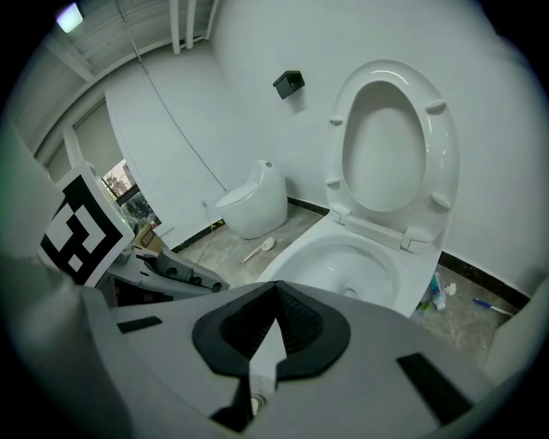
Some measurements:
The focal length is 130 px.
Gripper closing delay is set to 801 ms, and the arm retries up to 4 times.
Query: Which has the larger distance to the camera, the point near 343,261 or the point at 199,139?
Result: point at 199,139
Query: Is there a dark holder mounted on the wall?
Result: Yes, there is.
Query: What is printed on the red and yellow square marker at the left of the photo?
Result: The marker isn't red and yellow; it has a black and white block pattern.
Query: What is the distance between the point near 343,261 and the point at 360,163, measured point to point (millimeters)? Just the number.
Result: 347
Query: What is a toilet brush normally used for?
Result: It is normally used for scrubbing the inside of a toilet bowl clean.
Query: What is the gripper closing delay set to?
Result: The gripper closing delay is set to 801 ms.
